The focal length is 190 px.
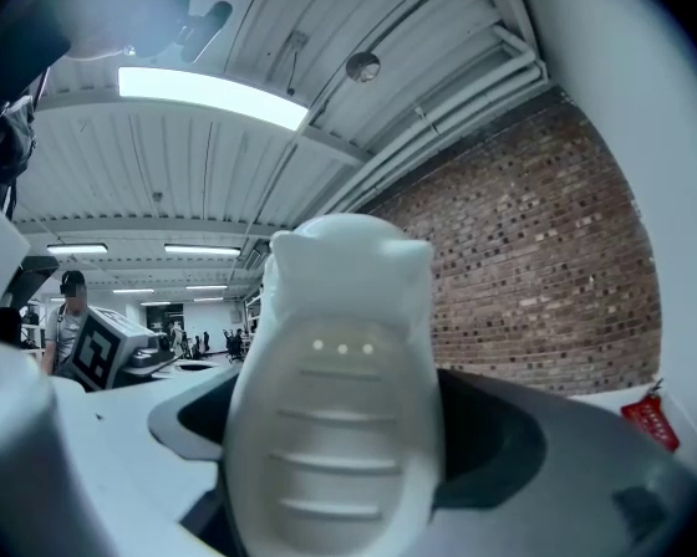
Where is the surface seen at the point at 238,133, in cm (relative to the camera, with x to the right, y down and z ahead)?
(-92.4, -123.9, 120.0)

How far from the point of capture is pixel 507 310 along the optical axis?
1.141 m

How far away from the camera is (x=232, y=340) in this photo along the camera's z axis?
479.4 centimetres

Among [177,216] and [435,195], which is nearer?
[435,195]

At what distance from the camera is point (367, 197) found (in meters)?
2.061

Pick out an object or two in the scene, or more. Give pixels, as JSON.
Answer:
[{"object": "soap dish", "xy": [337, 417]}]

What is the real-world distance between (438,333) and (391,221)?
1201 mm

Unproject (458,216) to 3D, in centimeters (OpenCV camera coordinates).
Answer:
(91.3, -50.3, 139.4)

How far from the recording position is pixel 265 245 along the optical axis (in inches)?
127.97

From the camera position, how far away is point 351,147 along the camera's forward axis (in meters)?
1.614

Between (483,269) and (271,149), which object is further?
(271,149)

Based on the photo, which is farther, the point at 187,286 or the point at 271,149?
the point at 187,286

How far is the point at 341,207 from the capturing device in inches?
83.54

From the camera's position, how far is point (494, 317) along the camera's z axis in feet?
3.964

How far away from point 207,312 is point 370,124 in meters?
5.924

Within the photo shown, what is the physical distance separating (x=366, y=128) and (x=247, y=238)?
2618mm

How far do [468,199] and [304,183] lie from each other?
1770 millimetres

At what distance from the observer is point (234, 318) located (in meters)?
5.110
